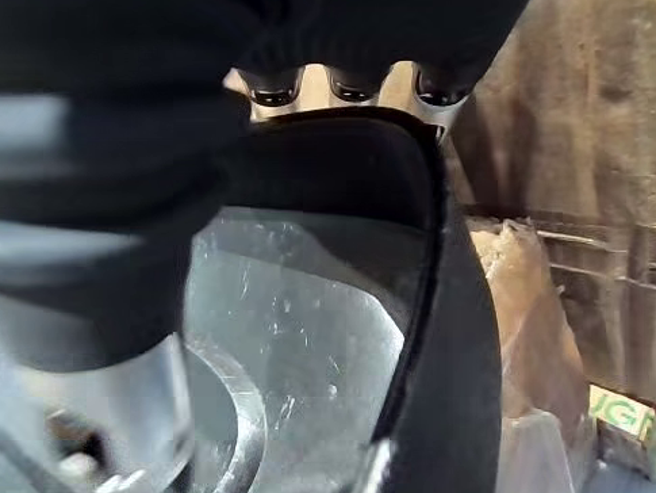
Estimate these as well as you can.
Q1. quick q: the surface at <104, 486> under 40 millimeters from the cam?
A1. No.

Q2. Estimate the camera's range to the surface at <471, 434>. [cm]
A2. The surface at <471, 434> appears at a camera distance of 8.7 centimeters.

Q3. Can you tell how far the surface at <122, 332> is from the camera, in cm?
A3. The distance from the camera to the surface at <122, 332> is 6.5 centimeters.

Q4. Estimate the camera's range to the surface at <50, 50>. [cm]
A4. Relative to the camera, the surface at <50, 50> sits at a depth of 4.1 centimeters.

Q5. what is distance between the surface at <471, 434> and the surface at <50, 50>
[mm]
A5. A string stretched from the surface at <471, 434> to the surface at <50, 50> would measure 92 millimeters.

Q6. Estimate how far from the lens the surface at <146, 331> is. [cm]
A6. The surface at <146, 331> sits 6.8 centimeters from the camera.

